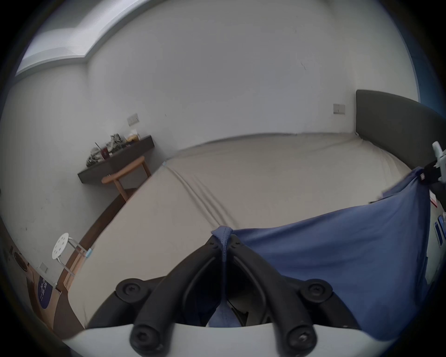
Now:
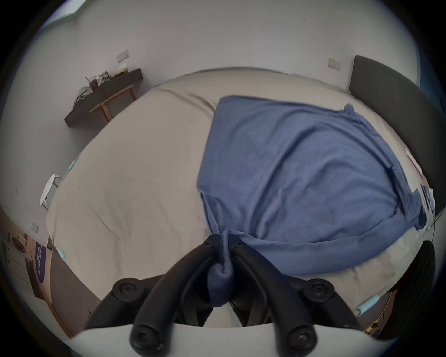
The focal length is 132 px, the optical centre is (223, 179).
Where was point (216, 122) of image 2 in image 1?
hidden
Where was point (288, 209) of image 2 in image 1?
out of view
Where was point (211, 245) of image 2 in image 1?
on the gripper
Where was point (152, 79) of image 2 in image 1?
[164, 148]
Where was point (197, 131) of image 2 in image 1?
hidden
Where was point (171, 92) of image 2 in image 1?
[184, 182]
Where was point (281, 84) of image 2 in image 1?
[297, 162]
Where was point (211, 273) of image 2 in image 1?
on the gripper
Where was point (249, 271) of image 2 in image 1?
on the gripper
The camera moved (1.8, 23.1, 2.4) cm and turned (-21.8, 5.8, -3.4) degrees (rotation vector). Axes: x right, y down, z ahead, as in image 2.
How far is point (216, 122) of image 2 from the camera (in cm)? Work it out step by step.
Same point in image 1: hidden, so can't triangulate
Depth ~ 30.6 cm
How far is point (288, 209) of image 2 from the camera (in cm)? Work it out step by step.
Same point in image 1: out of view, so can't triangulate
Depth ~ 15.6 cm
